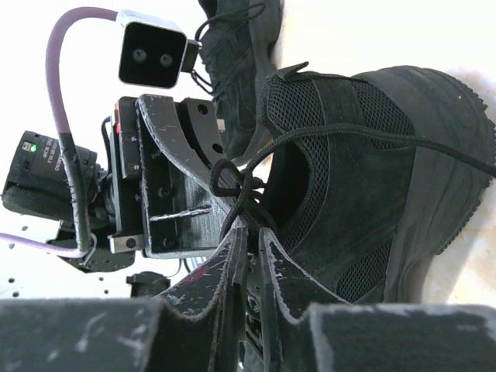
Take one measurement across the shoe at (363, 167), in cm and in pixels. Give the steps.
Actual span ≈ 12.6 cm
Edges: (294, 66), (425, 257)
Span in pixels = √((425 − 294)² + (257 − 66)²) = 232 px
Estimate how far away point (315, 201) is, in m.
0.16
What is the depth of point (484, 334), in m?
0.03
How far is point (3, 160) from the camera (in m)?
0.70
